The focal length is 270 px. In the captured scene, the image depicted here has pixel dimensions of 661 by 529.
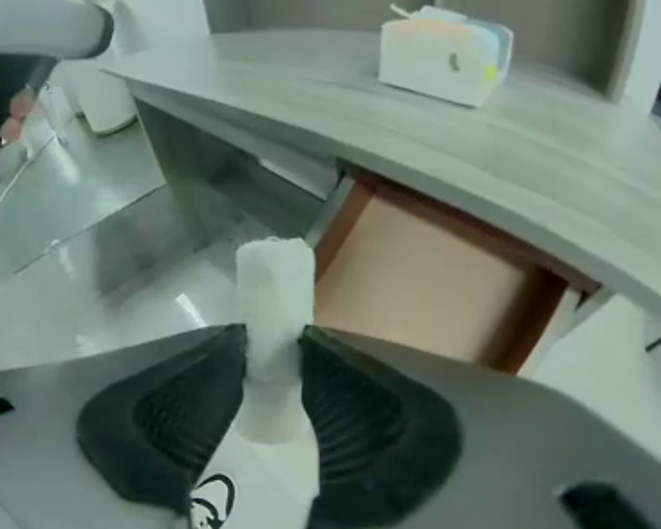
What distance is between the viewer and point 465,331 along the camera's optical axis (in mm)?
227

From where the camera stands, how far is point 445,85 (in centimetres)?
16.8

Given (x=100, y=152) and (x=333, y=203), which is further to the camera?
(x=100, y=152)

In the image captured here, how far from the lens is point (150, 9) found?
69.6cm

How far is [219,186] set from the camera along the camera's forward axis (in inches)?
30.22

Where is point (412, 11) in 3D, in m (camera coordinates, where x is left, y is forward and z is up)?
(-0.172, 0.352, 0.426)

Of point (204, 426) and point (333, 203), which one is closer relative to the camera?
point (204, 426)

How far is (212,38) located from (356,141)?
0.617 metres

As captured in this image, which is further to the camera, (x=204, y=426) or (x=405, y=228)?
(x=405, y=228)

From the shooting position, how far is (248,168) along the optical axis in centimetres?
79.5

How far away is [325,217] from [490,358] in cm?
17.6

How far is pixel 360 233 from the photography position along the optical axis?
0.872 ft

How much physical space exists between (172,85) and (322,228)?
23.4cm

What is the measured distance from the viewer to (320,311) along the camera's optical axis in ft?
0.886

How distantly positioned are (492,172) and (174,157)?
2.566ft

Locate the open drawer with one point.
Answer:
[450, 284]

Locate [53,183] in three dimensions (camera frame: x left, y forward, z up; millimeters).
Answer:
(1155, 747, 275)

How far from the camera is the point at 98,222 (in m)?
0.636
